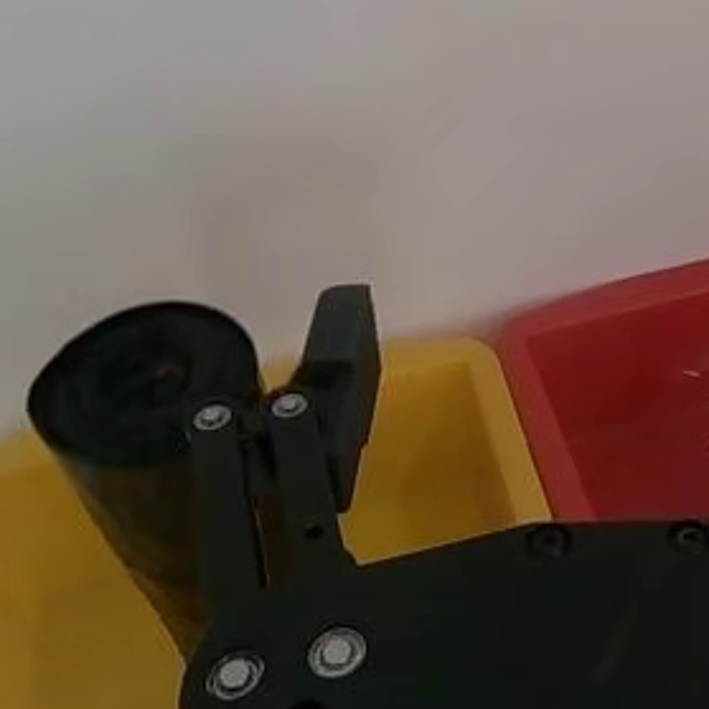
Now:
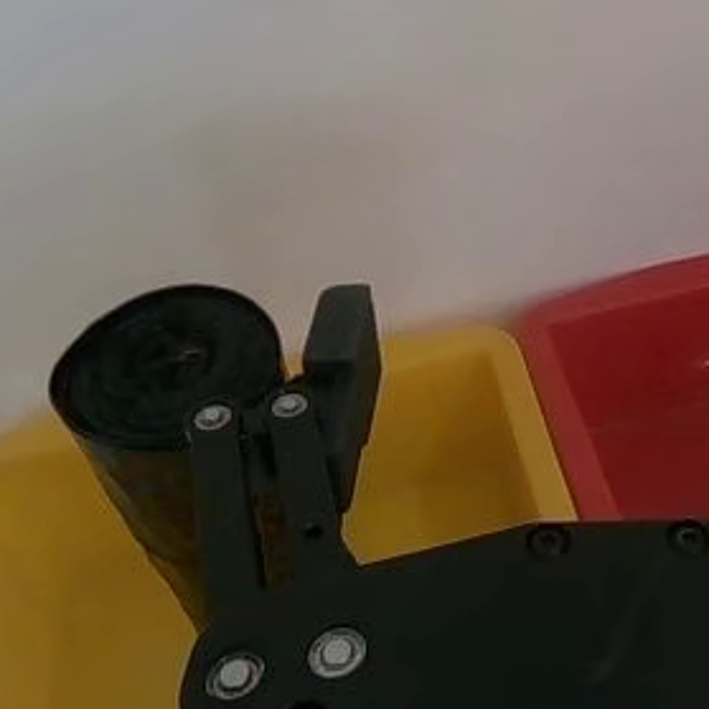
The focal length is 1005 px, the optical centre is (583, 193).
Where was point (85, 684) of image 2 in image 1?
[64, 700]
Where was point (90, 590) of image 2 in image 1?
[69, 605]
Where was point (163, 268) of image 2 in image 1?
[141, 284]
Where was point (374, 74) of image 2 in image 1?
[352, 90]
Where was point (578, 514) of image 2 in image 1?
[556, 524]
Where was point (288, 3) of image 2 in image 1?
[265, 20]
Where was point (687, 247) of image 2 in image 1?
[664, 258]
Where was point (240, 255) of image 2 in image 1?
[219, 269]
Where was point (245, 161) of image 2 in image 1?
[223, 176]
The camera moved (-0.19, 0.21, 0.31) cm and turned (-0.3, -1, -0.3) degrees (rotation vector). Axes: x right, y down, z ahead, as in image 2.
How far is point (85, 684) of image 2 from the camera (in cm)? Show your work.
Match in image 1: (64, 700)
Lens distortion: too large to triangulate
Depth: about 31.4 cm
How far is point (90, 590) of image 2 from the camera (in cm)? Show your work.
Match in image 1: (69, 605)
Lens distortion: small
Without the rotation = (69, 605) rotated by (0.3, 1, 0.3) degrees = (90, 593)
Shift in y = 593 - 590 = 3 px, too small to triangulate
Depth: about 34.0 cm
